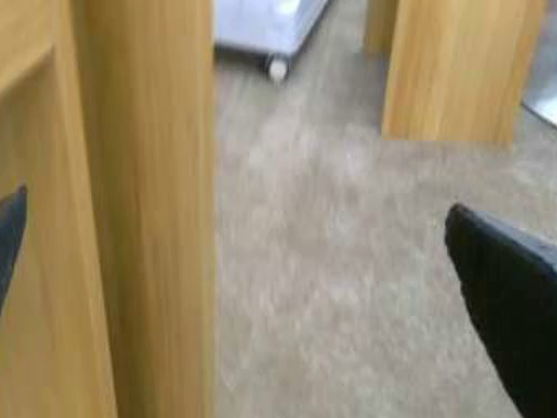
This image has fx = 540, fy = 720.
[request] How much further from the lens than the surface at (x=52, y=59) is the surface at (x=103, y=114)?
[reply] 12.6 centimeters
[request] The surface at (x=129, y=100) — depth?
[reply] 36.2 centimeters
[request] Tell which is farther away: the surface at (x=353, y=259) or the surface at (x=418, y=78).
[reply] The surface at (x=418, y=78)
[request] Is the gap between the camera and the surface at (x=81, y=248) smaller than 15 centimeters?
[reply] Nope
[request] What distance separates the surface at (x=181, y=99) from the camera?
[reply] 35.2 centimeters
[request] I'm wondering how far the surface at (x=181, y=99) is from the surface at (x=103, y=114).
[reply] 6.5 centimeters
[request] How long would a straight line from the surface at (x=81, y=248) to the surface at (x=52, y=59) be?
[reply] 9.5 centimeters
